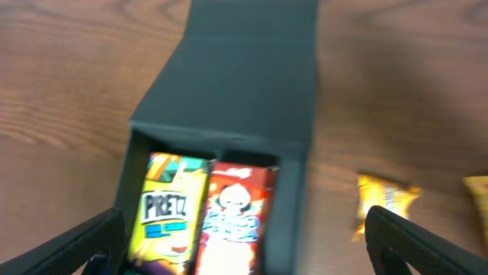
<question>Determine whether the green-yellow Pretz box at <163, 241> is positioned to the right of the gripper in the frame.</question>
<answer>no</answer>
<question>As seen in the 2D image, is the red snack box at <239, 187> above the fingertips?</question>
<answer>Yes.</answer>
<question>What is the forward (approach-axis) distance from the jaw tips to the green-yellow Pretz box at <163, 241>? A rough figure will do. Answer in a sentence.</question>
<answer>Ignoring sideways offset, the green-yellow Pretz box at <163, 241> is ahead of the fingertips along the gripper's pointing direction by 0.14 meters.</answer>
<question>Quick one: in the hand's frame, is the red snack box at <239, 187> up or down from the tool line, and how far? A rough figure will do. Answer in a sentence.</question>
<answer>The TCP, moving up or down in the tool frame to center on the red snack box at <239, 187>, needs to go 0.09 meters down.</answer>
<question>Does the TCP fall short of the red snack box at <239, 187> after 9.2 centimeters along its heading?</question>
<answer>yes</answer>
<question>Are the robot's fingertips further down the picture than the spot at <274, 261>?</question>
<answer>No.</answer>
